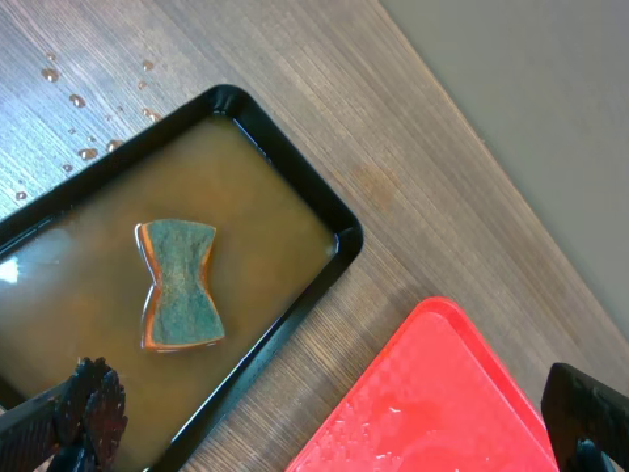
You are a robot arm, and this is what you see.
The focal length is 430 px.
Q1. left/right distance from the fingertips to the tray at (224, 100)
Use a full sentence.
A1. The side-to-side move that centers the gripper on the tray at (224, 100) is 93 millimeters left.

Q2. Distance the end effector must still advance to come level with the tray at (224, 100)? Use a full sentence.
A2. Measured along the approach axis, the fingertips are short of the tray at (224, 100) by 311 millimeters.

